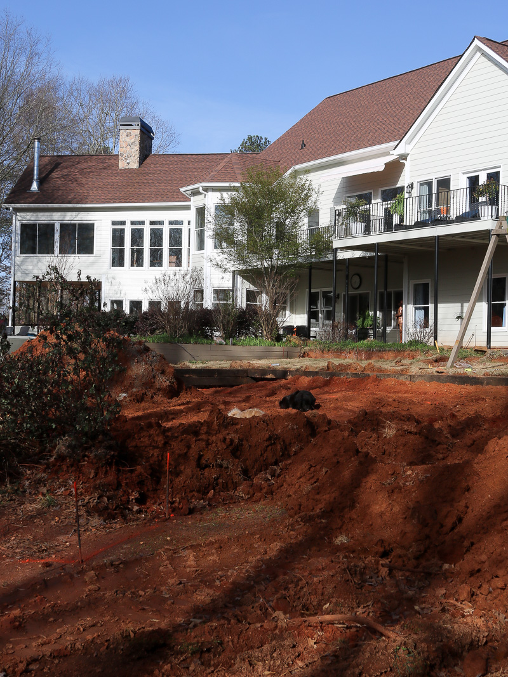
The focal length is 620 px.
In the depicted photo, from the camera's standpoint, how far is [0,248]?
38.8 meters

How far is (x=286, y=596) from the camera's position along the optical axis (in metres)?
3.20

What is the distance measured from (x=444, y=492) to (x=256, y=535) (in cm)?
128

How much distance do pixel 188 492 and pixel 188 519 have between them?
0.49m

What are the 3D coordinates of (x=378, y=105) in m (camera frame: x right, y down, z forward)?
(4.97, -9.32, 25.00)

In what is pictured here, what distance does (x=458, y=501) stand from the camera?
4035mm

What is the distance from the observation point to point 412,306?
21.1 m

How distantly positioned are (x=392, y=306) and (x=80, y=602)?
68.4 feet

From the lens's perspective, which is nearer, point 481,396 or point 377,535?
point 377,535

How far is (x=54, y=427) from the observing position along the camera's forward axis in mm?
5203

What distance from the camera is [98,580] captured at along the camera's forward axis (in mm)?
3477

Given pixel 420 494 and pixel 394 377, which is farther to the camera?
pixel 394 377

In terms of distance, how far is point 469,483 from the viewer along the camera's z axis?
4.18 m

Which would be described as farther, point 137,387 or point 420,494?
point 137,387

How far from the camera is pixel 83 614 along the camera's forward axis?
3064mm

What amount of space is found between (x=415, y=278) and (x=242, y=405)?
13.4 m

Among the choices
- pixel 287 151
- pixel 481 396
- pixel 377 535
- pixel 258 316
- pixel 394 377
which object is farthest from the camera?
pixel 287 151

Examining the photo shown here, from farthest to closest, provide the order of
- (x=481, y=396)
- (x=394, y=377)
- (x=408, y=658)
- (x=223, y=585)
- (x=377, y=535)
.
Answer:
(x=394, y=377) → (x=481, y=396) → (x=377, y=535) → (x=223, y=585) → (x=408, y=658)

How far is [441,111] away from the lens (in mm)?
20188

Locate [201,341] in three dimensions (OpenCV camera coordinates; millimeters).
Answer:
(-1460, 89, 17422)

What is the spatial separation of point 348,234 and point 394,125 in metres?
4.40

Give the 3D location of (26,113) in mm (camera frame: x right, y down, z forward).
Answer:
(-12929, -12802, 35594)

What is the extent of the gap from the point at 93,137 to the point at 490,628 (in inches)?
1695
